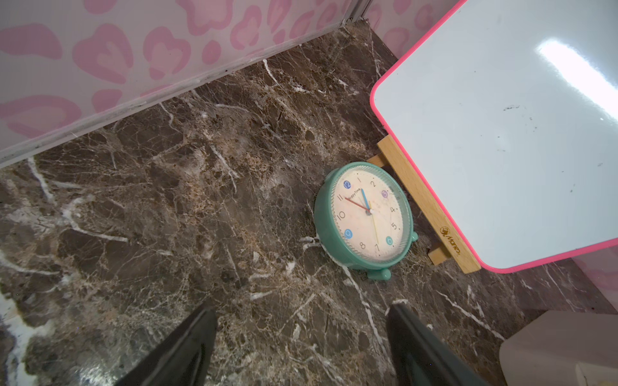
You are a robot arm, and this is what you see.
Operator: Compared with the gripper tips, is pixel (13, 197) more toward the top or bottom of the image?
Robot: top
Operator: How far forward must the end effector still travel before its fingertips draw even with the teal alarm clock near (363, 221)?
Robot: 0.152 m
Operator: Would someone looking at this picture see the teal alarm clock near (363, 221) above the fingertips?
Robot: yes
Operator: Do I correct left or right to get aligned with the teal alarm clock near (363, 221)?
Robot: right
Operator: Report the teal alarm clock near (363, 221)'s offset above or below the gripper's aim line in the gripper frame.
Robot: 0.057 m down
